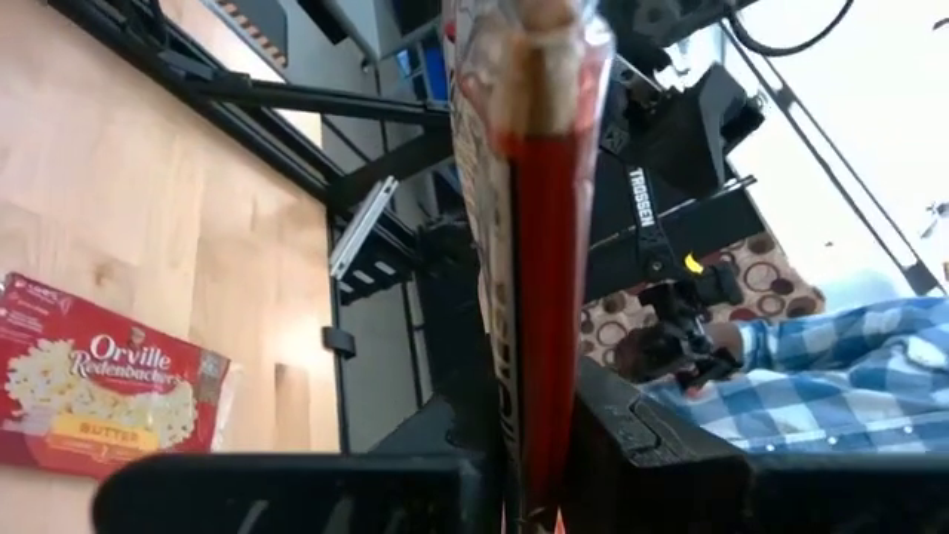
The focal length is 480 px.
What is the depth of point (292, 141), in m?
0.611
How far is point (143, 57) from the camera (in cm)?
43.5
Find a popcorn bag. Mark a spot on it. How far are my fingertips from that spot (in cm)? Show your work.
Where the fingertips would meet: pixel (522, 355), depth ≈ 11.0 cm
Popcorn bag: pixel (116, 393), depth ≈ 30.6 cm
Ahead = object depth − fingertip depth = 30.6 − 11.0 = 19.6 cm
Right of the fingertips ≈ -24.4 cm
Down from the fingertips ≈ 6.0 cm
Total distance = √(ahead² + right² + down²) = √(19.6² + (-24.4)² + 6.0²) = 31.9 cm
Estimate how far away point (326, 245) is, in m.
0.627
